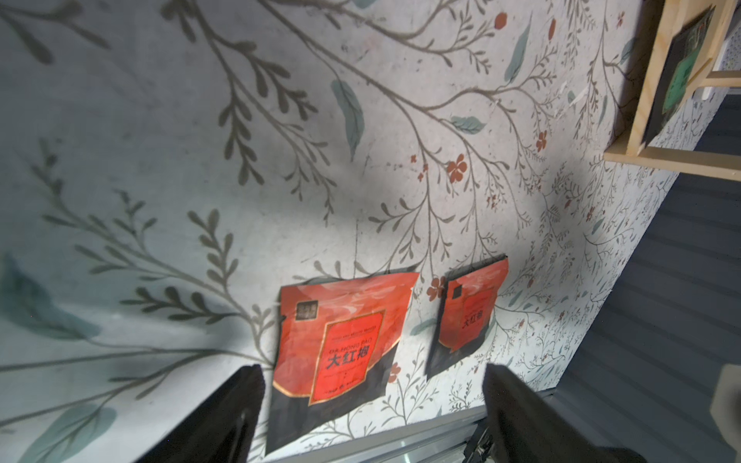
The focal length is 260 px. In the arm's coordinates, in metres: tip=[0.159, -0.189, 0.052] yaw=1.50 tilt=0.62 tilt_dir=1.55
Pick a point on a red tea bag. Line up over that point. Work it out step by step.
Red tea bag: pixel (340, 344)
Going straight down, the gripper lands at: (324, 315)
Error right in the image ~ 0.006 m
Error up in the image ~ -0.020 m
Image right, in the arm's axes = (cos(yaw), sin(yaw)) = (cos(1.50), sin(1.50)) = (0.071, 0.997)
Image up, in the arm's axes = (-sin(yaw), cos(yaw)) = (-0.997, 0.071)
Move = error right * image right + error up * image up = 0.006 * (0.071, 0.997) + (-0.020) * (-0.997, 0.071) = (0.020, 0.005) m
Target = tip + move = (0.159, -0.189) + (0.020, 0.005) = (0.179, -0.184) m
Distance to move = sqrt(0.020**2 + 0.005**2) = 0.021 m
Already lined up (within 0.02 m)? 0.021 >= 0.02, so no
